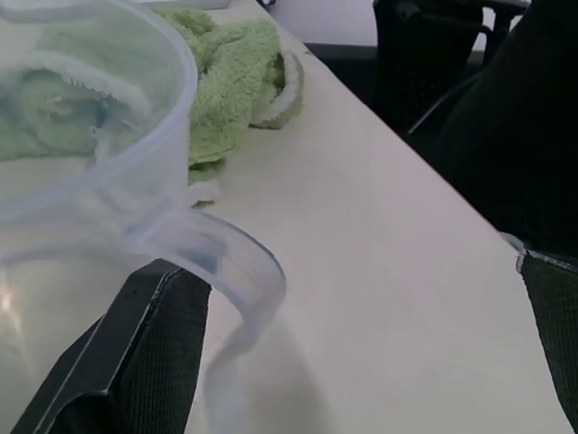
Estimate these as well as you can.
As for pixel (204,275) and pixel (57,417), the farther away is pixel (204,275).
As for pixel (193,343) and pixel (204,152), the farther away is pixel (204,152).
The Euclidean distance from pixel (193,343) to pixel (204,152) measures 0.16 m.
